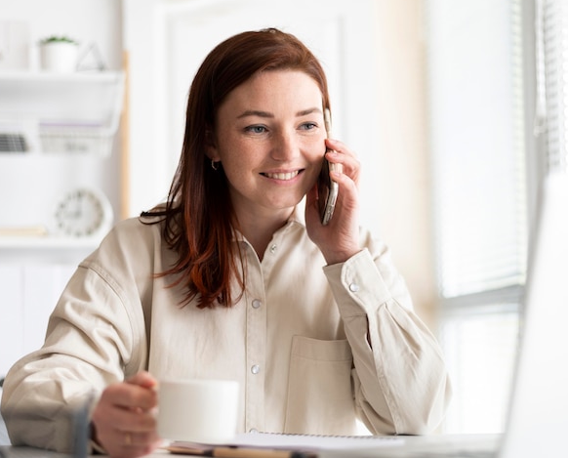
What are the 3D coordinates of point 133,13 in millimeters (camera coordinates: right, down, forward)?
(-555, -793, 3122)

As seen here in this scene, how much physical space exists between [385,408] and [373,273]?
9.1 inches

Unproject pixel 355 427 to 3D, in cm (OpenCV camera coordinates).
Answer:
(13, 37, 158)

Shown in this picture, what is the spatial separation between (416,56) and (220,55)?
1871 mm

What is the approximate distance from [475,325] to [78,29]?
1.82m

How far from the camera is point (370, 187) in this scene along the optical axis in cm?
306

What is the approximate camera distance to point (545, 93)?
2.40 m

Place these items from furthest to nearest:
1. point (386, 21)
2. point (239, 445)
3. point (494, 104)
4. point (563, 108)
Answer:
point (386, 21) → point (494, 104) → point (563, 108) → point (239, 445)

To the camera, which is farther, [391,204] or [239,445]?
[391,204]

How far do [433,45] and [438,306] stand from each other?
3.27 ft

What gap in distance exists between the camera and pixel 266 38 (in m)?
1.60

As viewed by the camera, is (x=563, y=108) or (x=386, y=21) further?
(x=386, y=21)

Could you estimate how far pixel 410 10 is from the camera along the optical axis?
3.36 metres

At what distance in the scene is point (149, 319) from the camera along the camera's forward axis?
5.14ft

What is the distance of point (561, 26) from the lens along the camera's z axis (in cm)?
233

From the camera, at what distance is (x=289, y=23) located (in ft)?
10.3

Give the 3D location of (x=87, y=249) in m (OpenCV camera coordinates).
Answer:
(-0.70, 0.07, 3.01)

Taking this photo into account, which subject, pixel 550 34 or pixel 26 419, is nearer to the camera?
pixel 26 419

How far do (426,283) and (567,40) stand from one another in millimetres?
1204

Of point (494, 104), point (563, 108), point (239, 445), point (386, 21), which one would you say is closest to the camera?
point (239, 445)

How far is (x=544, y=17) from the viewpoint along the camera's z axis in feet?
7.90

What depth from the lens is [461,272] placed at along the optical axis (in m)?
3.05

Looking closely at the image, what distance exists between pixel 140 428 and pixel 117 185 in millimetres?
2324
